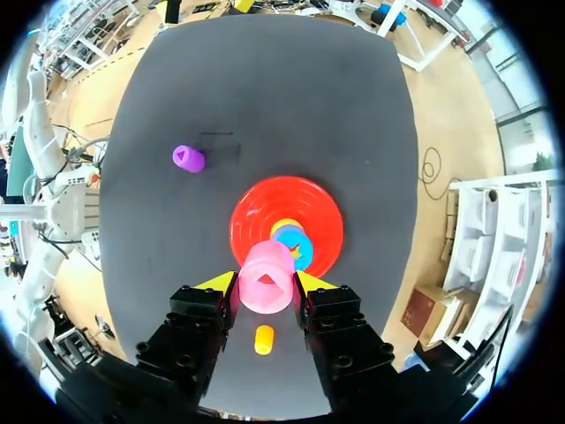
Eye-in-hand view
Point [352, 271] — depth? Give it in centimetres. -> Approx. 28.2 centimetres
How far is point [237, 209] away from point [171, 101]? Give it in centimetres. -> Approx. 26.8 centimetres
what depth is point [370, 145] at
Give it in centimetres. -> Approx. 27.6 centimetres
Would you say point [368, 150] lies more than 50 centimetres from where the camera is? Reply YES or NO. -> NO
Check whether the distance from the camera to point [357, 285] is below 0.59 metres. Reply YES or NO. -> YES
